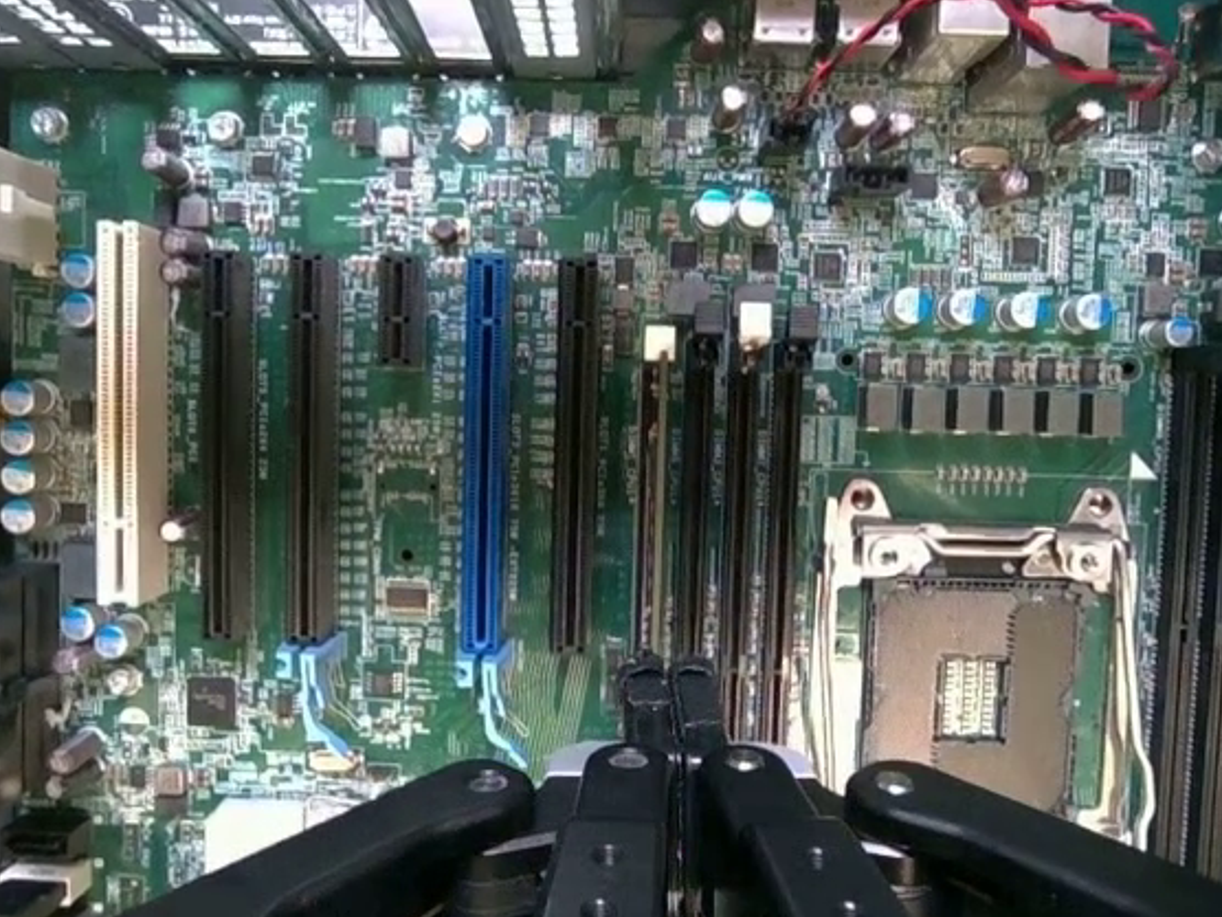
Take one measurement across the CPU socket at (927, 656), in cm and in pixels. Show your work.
Physical span: about 7.5 cm
Edges: (809, 652), (1136, 664)
Span in pixels = sqrt((1136 - 809)^2 + (664 - 652)^2) = 327 px
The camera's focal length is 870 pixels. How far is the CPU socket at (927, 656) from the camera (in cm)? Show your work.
Depth = focal length * physical span / span in pixels = 870 * 7.5 / 327 = 20.0 cm
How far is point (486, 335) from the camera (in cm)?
19.5
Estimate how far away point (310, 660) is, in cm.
19.1
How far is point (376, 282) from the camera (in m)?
0.203
